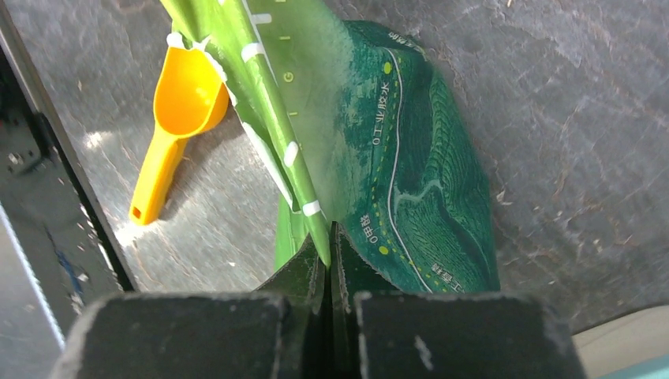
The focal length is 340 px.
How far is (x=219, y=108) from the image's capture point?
0.286 meters

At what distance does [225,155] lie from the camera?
32.5 centimetres

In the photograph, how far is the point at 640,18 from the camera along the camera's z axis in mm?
225

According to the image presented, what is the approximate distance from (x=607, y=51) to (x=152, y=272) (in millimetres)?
446

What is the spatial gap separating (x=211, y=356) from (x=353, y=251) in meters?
0.079

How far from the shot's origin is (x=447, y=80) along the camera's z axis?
0.858 ft

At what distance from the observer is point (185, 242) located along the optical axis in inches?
13.75

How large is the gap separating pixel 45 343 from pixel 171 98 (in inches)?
14.55

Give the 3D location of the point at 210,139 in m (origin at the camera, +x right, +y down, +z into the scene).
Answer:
(-0.119, -0.049, 0.327)

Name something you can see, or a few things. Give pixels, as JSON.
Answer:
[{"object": "pouch", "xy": [402, 166]}]

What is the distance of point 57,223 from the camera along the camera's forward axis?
0.393 meters

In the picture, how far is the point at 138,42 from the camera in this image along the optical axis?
13.35 inches

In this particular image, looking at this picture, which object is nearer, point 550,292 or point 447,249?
point 447,249

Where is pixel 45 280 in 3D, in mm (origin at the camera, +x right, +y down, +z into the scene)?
(-348, 109, 407)

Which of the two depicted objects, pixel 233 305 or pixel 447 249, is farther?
pixel 447 249

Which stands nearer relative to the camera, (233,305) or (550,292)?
(233,305)

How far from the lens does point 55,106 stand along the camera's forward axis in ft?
1.245

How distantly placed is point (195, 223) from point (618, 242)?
14.13 inches
